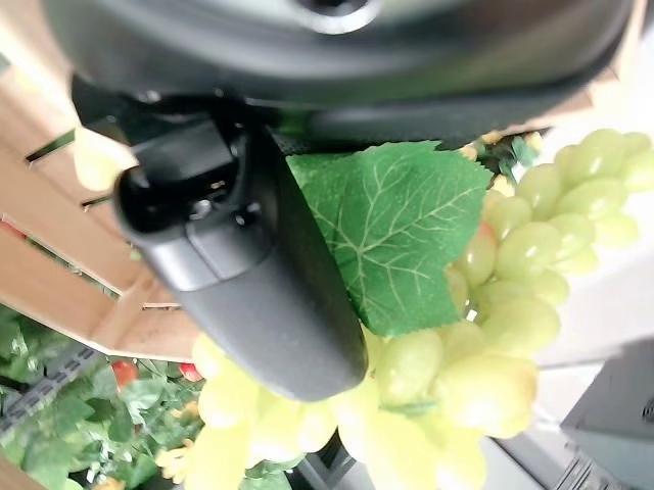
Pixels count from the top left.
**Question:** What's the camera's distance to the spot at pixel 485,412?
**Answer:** 92 mm or so.

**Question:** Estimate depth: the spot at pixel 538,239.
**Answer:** Around 108 mm.

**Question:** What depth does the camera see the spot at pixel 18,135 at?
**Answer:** Roughly 296 mm from the viewpoint.

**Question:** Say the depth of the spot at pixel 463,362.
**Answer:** It's about 100 mm away.

